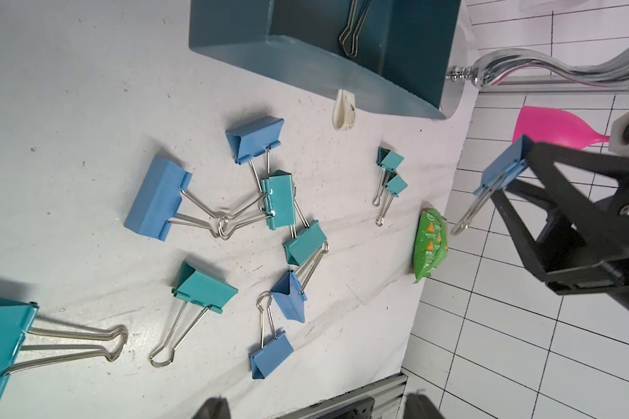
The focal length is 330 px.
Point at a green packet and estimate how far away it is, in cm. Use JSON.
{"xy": [429, 253], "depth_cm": 65.3}
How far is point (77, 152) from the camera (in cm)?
19.5
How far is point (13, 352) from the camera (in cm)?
17.8
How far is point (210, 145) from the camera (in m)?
0.263
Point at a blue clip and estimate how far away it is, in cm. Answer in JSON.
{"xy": [287, 292], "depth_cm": 36.6}
